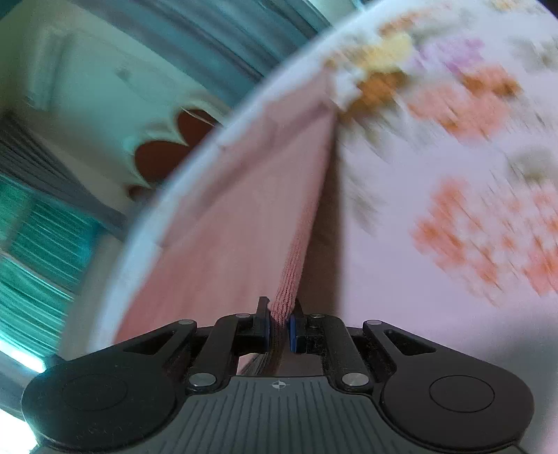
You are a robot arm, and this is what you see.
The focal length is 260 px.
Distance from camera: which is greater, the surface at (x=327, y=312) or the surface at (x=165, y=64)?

The surface at (x=165, y=64)

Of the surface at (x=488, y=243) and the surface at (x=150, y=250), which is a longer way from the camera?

The surface at (x=150, y=250)

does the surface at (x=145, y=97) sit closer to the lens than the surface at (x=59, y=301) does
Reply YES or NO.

YES

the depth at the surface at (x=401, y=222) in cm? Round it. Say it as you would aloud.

Eighteen centimetres

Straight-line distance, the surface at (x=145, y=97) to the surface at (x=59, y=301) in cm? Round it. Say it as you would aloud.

Two hundred one centimetres

